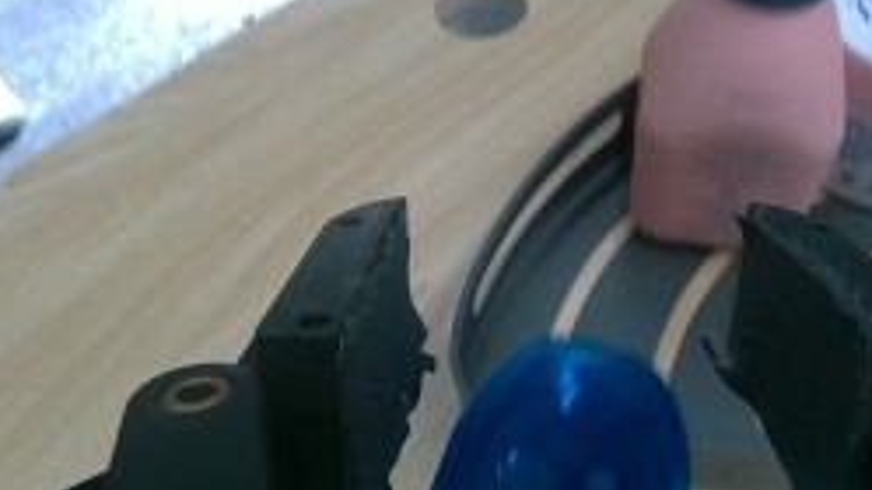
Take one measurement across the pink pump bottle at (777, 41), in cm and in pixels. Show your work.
Physical size ≈ 5.8 cm
Edge pixels: (669, 9), (841, 60)
Size in pixels = √((841 - 669)² + (60 - 9)²) = 179 px
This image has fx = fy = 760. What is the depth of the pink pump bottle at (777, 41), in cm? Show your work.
Distance from the camera = focal length × physical size / size in pixels = 760 × 5.8 / 179 = 24.6 cm
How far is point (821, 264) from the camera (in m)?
0.09
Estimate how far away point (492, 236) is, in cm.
27.9
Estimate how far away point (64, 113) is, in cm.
121.9
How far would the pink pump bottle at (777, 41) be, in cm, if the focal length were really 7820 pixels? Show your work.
Distance from the camera = focal length × physical size / size in pixels = 7820 × 5.8 / 179 = 253.4 cm
